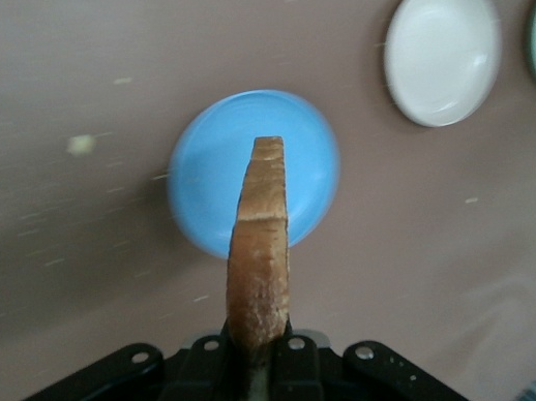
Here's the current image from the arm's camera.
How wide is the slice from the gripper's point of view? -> 1.9 centimetres
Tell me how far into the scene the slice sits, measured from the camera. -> 12.8 centimetres
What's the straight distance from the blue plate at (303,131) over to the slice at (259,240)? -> 36.9 centimetres
